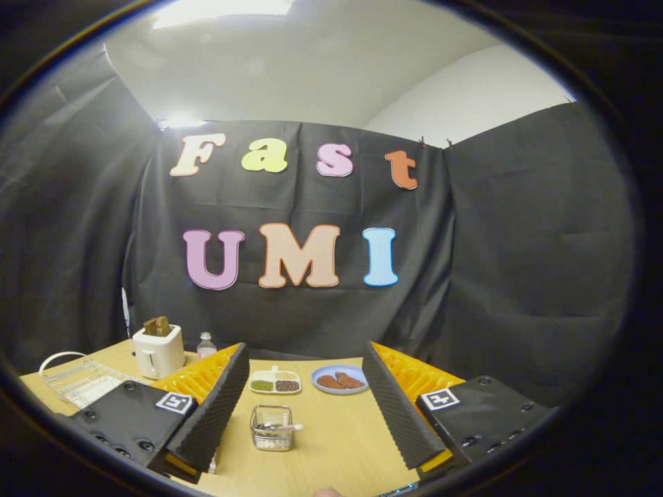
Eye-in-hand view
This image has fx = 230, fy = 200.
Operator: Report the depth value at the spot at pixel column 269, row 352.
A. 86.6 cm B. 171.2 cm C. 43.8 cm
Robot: A
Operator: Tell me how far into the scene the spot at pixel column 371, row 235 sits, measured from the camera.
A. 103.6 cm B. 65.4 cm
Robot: A
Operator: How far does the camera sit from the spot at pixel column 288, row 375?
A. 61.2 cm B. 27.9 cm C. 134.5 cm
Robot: A
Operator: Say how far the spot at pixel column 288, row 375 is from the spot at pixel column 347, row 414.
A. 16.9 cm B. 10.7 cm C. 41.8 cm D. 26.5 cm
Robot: D
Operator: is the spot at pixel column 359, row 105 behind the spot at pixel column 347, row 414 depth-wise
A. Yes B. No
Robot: A
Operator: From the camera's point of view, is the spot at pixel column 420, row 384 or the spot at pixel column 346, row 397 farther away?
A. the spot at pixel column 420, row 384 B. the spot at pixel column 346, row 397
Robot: B
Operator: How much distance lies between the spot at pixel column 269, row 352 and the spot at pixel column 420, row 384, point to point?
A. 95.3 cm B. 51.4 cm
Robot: A
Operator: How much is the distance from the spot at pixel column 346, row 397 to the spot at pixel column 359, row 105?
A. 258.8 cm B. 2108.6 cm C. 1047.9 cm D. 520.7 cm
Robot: A
